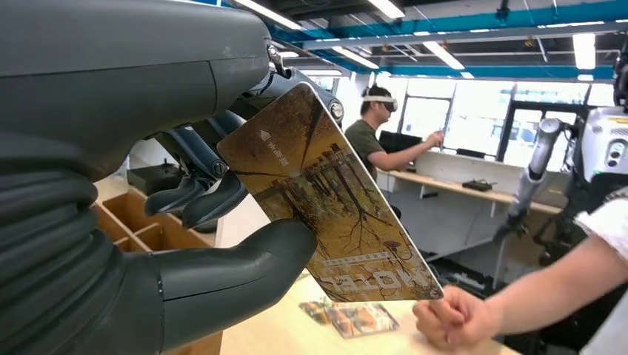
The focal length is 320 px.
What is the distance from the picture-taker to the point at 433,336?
14.38 inches
